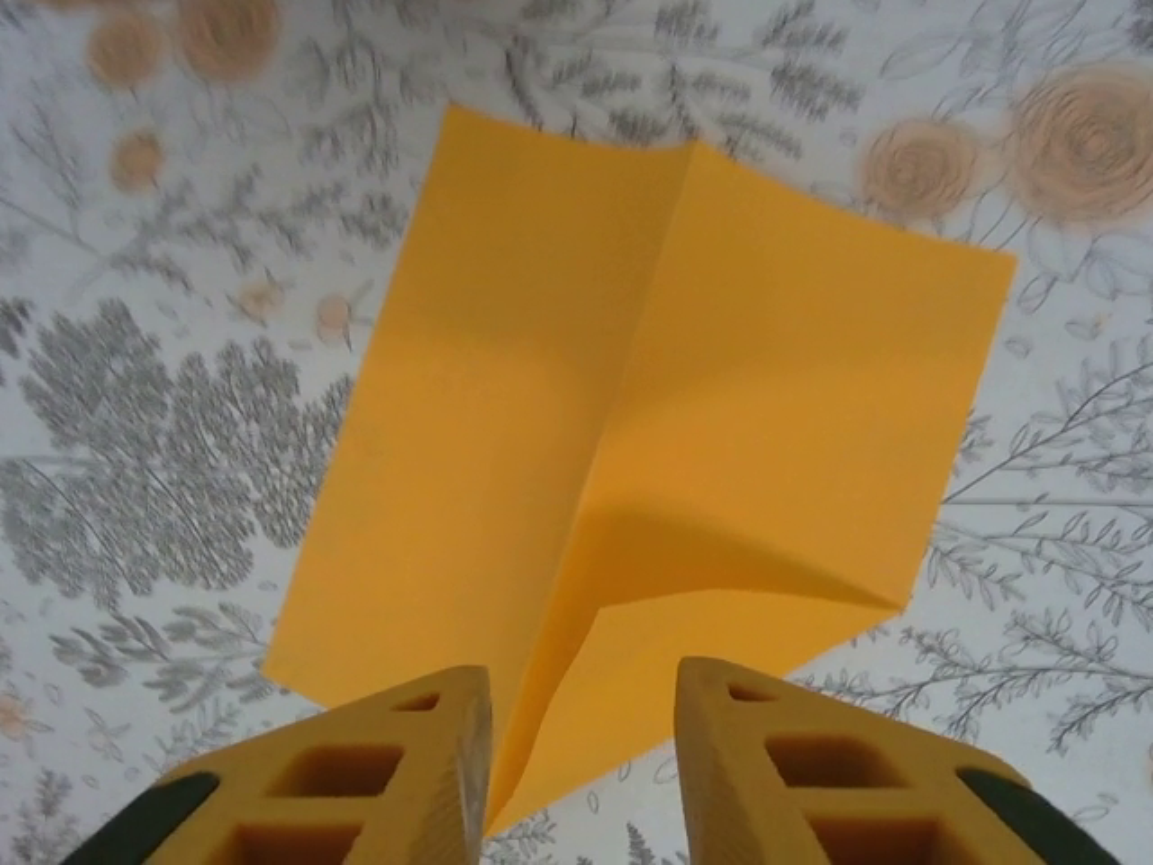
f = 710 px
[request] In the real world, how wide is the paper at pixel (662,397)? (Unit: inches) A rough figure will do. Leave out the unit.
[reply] 7
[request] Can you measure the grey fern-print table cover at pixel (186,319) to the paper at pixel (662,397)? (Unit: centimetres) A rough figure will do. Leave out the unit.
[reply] 16
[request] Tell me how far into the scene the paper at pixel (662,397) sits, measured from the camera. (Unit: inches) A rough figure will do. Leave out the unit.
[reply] 8
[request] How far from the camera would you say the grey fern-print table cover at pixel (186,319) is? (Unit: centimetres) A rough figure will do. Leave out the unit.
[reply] 24
